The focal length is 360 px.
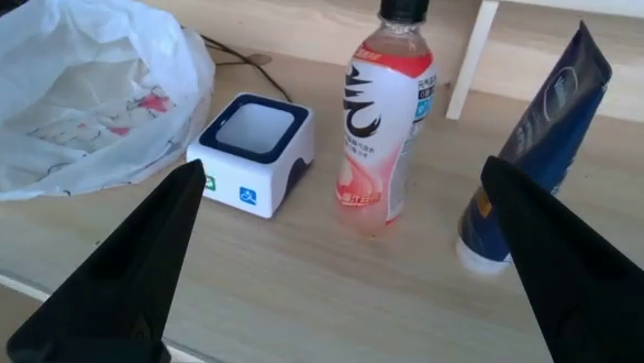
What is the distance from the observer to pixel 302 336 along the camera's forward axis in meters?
0.280

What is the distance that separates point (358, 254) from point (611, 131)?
1.403ft

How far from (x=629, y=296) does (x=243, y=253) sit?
0.977 ft

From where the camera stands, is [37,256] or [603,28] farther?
[603,28]

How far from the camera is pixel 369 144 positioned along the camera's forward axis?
27.2cm

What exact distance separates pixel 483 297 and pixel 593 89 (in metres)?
0.188

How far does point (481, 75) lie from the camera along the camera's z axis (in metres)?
0.562

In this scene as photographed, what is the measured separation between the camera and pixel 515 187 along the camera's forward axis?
0.347 ft

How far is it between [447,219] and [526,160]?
5.51 inches

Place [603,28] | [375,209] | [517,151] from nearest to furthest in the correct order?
[517,151]
[375,209]
[603,28]

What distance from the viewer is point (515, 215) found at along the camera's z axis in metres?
0.104

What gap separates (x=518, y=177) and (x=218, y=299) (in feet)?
0.850

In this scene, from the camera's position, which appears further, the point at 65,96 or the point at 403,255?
the point at 65,96

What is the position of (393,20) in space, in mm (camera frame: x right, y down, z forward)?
(46, -102, 230)

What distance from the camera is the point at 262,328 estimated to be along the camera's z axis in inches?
11.14

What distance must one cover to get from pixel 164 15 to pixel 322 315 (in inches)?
17.89

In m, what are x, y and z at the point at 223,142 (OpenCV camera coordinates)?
(-0.097, -0.038, 0.359)

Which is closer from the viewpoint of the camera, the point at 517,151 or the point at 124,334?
the point at 124,334

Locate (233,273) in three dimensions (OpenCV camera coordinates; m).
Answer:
(-0.078, 0.081, 0.318)

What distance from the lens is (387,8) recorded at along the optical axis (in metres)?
0.228

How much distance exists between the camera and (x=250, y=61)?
64.7 cm

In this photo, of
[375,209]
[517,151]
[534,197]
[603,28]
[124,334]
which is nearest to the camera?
[124,334]

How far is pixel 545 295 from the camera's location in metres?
0.090
